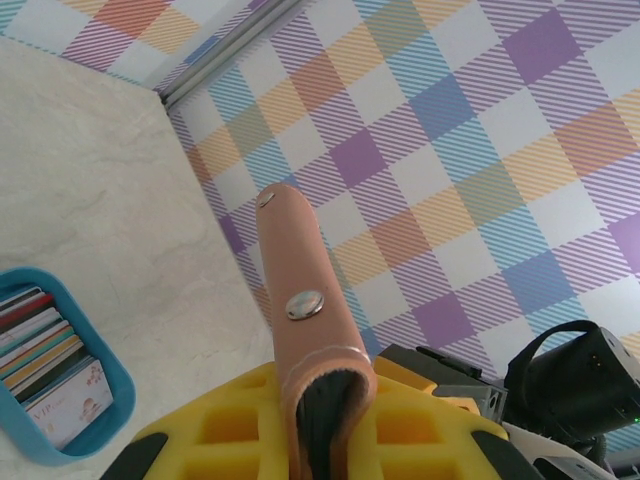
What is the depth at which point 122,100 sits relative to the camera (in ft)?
2.338

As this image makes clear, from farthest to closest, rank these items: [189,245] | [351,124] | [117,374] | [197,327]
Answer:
[351,124], [189,245], [197,327], [117,374]

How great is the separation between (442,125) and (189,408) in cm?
72.7

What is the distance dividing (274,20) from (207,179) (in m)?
0.360

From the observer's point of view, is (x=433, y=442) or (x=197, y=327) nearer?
(x=433, y=442)

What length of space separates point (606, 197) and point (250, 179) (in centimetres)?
65.5

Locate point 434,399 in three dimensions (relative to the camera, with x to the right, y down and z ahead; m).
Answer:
(0.023, 0.030, 0.073)

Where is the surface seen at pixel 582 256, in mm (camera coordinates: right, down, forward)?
(449, 25, 650)

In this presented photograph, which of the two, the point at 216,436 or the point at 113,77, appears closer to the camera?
the point at 216,436

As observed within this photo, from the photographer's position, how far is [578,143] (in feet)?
2.084

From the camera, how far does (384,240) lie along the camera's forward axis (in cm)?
76.6

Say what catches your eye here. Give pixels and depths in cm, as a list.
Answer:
- credit cards (40,345): 37.8 cm
- blue tray (118,402): 42.3 cm

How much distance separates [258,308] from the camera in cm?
77.7

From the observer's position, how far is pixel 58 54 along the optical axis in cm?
63.7

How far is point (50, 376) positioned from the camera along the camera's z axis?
1.219 ft

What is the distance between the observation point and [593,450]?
254 millimetres

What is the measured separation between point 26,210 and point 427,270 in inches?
24.72

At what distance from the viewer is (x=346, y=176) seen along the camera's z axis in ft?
2.561
